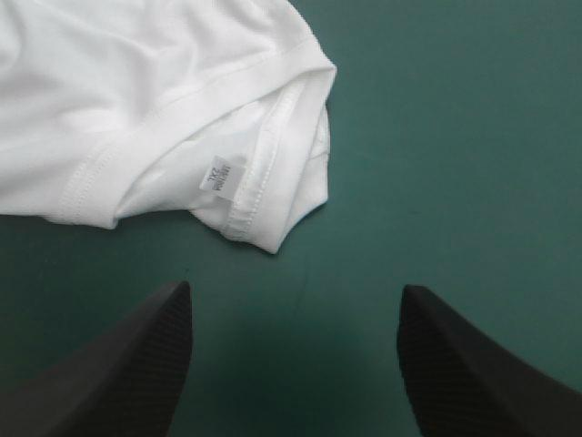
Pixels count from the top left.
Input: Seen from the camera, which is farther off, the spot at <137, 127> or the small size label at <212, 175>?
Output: Between the spot at <137, 127> and the small size label at <212, 175>, the more distant from the lens is the spot at <137, 127>.
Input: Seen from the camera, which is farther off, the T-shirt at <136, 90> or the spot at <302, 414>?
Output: Between the T-shirt at <136, 90> and the spot at <302, 414>, the more distant from the lens is the T-shirt at <136, 90>.
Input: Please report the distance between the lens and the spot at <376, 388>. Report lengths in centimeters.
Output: The distance from the camera to the spot at <376, 388> is 20.2 centimeters.
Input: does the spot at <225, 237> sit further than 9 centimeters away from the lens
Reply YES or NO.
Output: YES
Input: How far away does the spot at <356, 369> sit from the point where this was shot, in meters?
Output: The distance between the lens and the spot at <356, 369> is 0.204 meters.
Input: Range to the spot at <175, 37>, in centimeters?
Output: The camera sees the spot at <175, 37> at a depth of 23.9 centimeters.
